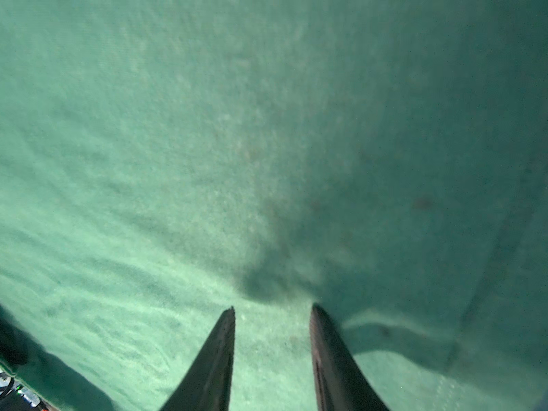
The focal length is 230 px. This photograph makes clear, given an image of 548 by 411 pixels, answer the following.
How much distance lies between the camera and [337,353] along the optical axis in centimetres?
7.2

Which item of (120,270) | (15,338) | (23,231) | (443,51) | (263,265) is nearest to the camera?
(443,51)

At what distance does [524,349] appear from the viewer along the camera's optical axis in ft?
0.233

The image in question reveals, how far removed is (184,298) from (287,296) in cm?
5.8

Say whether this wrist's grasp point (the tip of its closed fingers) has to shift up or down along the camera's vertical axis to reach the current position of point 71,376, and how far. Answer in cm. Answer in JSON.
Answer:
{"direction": "down", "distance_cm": 13.5}

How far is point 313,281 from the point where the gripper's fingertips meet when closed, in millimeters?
28

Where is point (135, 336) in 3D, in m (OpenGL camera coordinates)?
(-0.094, -0.082, -0.158)

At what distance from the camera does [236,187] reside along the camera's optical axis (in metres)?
0.081

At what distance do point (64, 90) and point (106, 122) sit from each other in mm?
21

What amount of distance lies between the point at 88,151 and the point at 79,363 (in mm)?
253

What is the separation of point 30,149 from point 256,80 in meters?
0.120

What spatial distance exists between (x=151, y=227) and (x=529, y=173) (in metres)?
0.125

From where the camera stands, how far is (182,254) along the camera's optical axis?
0.348ft

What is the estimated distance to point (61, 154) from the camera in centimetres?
10.0

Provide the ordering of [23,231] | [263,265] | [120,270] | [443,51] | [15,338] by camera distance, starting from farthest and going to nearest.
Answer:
1. [15,338]
2. [23,231]
3. [120,270]
4. [263,265]
5. [443,51]

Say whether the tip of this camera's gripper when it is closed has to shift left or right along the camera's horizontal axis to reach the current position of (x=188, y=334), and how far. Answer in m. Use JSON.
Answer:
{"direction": "left", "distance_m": 0.046}

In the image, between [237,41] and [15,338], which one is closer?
[237,41]

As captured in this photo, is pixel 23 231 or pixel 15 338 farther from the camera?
pixel 15 338

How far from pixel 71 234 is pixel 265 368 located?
125 millimetres

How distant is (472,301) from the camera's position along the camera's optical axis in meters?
0.071

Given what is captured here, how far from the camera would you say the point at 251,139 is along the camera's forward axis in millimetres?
71

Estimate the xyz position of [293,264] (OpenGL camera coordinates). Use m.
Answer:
(0.007, -0.021, -0.088)

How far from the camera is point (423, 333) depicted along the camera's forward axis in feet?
0.266

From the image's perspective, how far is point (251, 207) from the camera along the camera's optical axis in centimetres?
8.3

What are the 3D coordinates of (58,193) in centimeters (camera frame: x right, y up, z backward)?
(-10.8, 0.6, -11.4)

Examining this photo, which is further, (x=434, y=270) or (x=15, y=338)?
(x=15, y=338)

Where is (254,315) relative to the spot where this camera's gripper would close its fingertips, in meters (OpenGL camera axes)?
(-0.006, -0.002, -0.012)
